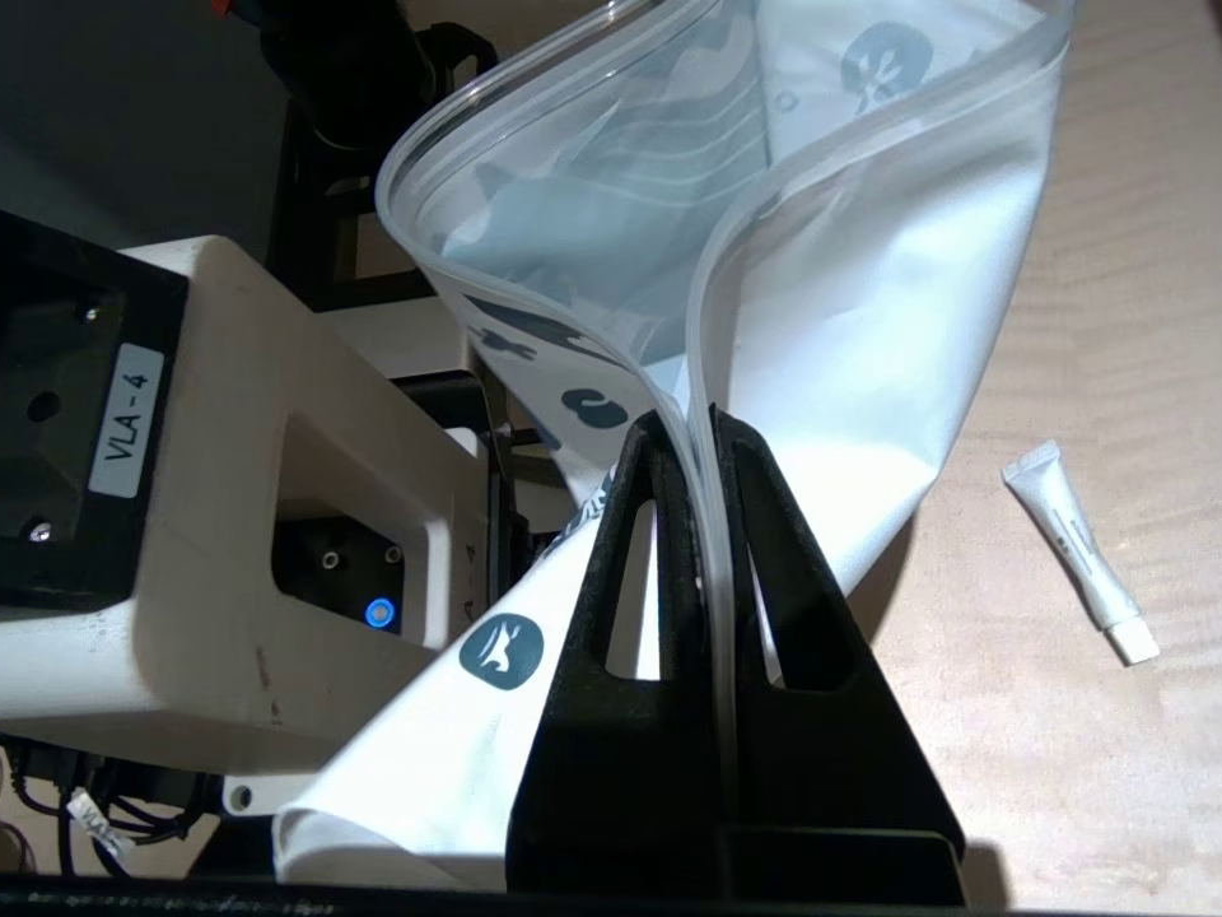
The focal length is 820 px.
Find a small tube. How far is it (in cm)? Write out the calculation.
Pixel: (1034, 475)
Edges: (1026, 455), (1132, 664)
Size in the image = √((1132 - 1026)² + (664 - 455)²) = 234 px
Actual size ≈ 7.2 cm
Distance = focal length · actual size / size in the image = 820 · 7.2 / 234 = 25.2 cm
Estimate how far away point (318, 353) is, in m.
0.293
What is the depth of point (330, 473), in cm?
32.1
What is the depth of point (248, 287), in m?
0.253
